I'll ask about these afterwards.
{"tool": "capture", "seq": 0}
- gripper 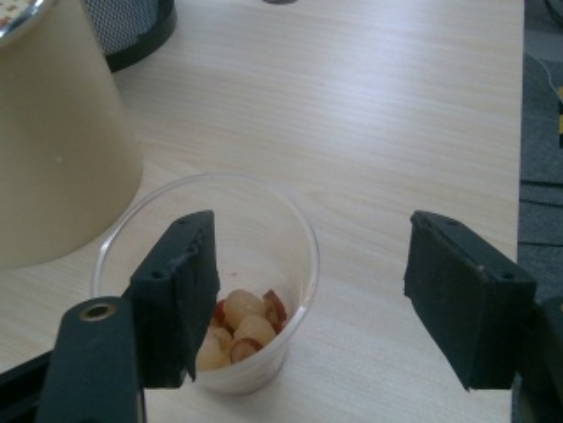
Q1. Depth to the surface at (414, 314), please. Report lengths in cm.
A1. 20.6 centimetres

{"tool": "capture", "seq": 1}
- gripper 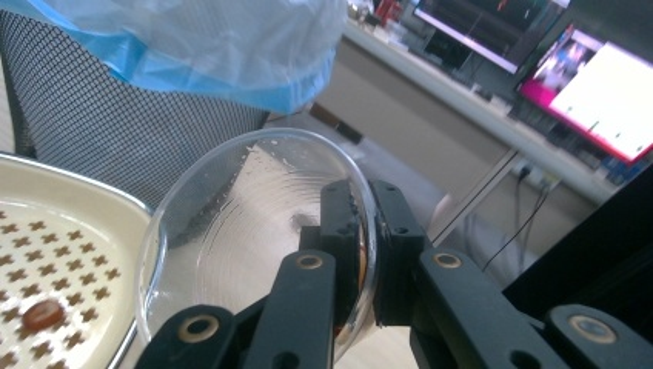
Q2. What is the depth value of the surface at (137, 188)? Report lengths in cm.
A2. 26.6 centimetres

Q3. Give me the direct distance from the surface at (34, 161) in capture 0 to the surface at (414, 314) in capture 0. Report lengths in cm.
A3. 20.6 centimetres

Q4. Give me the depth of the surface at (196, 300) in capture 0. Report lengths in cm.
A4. 8.3 centimetres

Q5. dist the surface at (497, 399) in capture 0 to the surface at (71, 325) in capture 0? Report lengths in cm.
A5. 19.4 centimetres

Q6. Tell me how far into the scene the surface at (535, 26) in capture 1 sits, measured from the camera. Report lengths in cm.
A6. 148.2 centimetres

